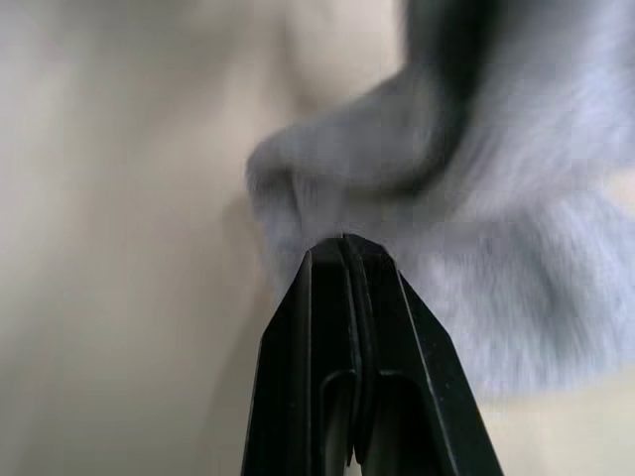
How much farther from the viewer is the spot at (503, 264) than the spot at (267, 349)?
(1) 3.9cm
(2) 2.8cm
(3) 2.0cm
=> 1
How much farther from the viewer is the spot at (312, 21) than the spot at (568, 341)?
(1) 5.0cm
(2) 8.3cm
=> 2
depth from camera for the spot at (474, 320)
(1) 2.4cm
(2) 4.8cm
(3) 9.5cm
=> 3
What's the spatial distance between the spot at (474, 320) and the spot at (533, 244)? Report lengths in centimeters.
=> 2.7cm
At what distance from the camera does the spot at (315, 231) appear?
(1) 9.9cm
(2) 18.0cm
=> 1
